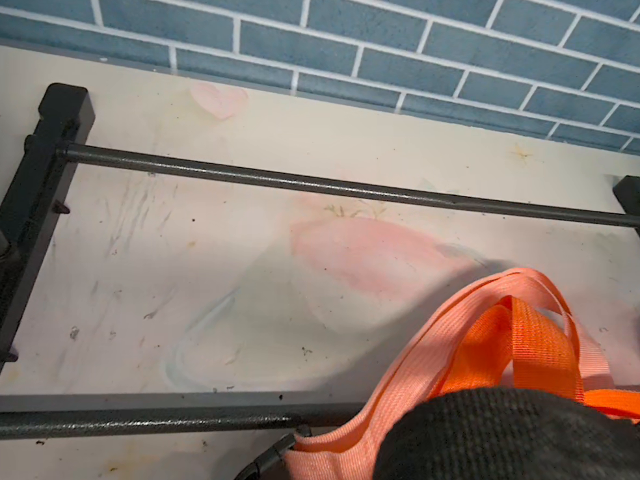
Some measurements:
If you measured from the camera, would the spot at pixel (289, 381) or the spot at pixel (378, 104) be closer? The spot at pixel (289, 381).
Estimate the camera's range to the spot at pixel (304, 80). Roughly 46.6cm.
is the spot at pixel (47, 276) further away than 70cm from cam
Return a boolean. False
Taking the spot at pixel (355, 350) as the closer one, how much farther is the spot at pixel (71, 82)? Roughly 9.4cm.
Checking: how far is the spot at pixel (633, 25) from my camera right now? Roughly 43.2cm.
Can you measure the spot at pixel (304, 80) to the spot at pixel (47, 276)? Roughly 28.9cm.
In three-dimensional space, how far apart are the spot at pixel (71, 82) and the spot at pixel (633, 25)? Roughly 55.1cm.
